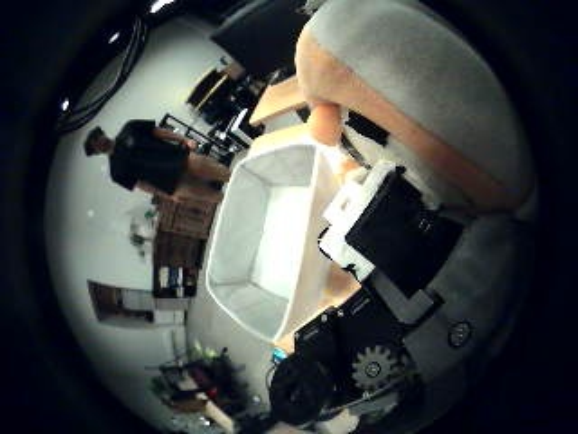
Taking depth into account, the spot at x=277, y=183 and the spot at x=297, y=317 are 345 mm apart.
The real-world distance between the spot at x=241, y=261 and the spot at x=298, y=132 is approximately 486 mm.
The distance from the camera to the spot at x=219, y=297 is 257 mm.
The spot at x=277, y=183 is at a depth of 410 mm.
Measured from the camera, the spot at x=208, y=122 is 2056 mm away.
